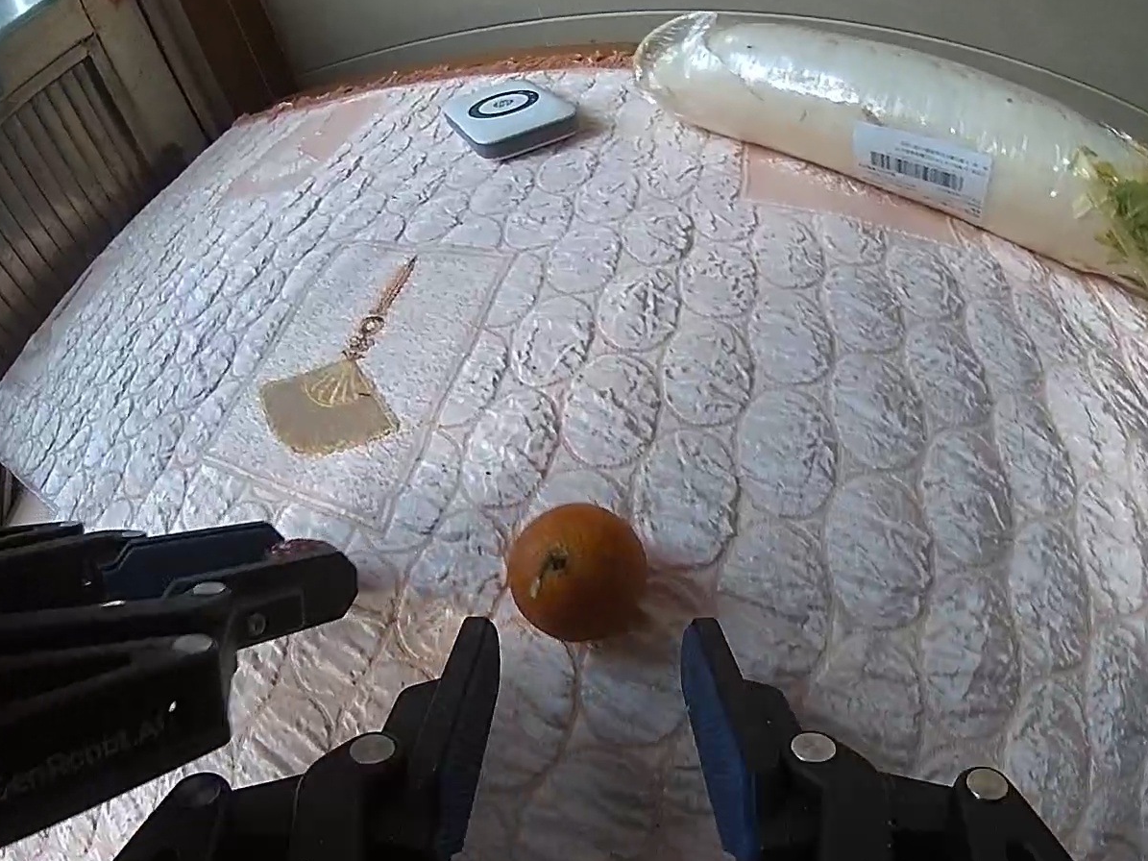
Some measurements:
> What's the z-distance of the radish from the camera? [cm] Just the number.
17.1
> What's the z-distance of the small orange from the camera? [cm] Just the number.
12.7
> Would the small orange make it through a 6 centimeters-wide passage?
yes
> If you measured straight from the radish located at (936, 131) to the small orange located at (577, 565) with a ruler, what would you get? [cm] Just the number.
21.6
